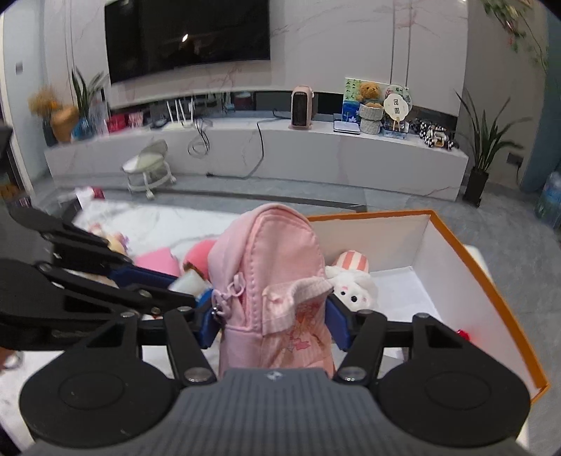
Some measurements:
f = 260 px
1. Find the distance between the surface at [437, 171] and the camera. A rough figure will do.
128 centimetres
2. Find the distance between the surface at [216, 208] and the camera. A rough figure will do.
130 centimetres
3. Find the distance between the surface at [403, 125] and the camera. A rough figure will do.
129 centimetres
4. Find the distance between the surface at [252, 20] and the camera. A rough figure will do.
110 centimetres
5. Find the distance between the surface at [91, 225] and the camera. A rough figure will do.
52 centimetres
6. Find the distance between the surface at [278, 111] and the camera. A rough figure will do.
155 centimetres
